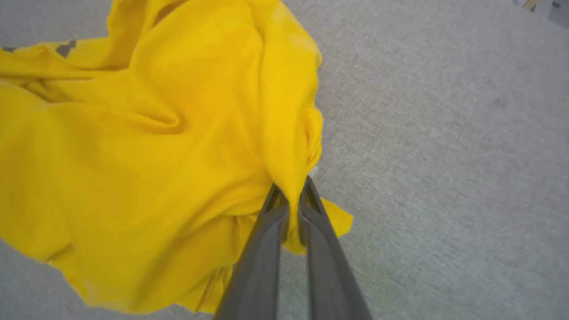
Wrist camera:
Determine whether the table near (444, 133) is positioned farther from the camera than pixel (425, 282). Yes
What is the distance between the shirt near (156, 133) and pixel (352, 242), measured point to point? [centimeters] 12.4 centimeters
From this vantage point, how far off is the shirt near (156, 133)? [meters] 0.120 meters
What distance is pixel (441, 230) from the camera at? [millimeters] 121 millimeters
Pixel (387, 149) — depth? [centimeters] 13.3 centimeters
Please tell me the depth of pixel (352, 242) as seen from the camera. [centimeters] 12.2 centimeters
